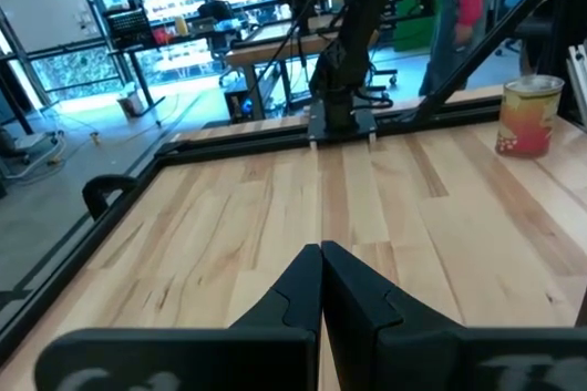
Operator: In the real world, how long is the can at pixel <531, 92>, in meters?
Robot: It measures roughly 0.109 m.
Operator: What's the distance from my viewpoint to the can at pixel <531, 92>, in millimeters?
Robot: 454 mm.
